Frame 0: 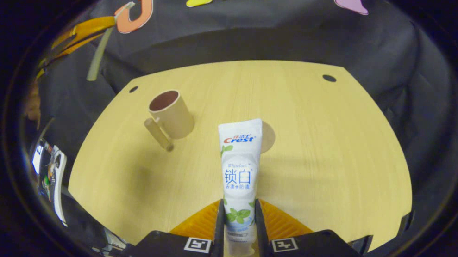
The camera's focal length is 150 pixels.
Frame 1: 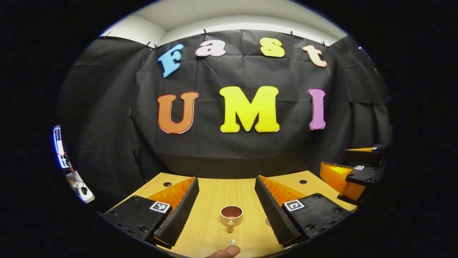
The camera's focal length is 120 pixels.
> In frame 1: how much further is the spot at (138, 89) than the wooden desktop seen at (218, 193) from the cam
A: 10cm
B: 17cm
A: 10cm
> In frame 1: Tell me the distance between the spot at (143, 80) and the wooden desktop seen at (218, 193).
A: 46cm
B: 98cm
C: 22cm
B: 98cm
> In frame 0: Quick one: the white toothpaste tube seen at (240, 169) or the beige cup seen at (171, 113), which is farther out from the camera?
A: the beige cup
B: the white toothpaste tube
A: the beige cup
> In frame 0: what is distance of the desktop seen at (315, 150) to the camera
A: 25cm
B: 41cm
A: 25cm
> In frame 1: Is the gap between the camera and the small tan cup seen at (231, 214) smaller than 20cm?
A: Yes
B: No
B: No
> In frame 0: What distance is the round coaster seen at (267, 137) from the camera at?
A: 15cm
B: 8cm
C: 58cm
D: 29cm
D: 29cm
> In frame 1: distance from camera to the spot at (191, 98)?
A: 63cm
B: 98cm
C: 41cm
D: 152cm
A: 63cm
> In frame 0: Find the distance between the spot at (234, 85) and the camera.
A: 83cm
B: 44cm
B: 44cm
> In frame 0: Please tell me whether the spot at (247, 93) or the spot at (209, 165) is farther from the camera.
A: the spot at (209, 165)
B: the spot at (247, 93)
B: the spot at (247, 93)
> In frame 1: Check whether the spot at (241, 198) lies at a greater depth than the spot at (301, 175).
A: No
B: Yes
A: No
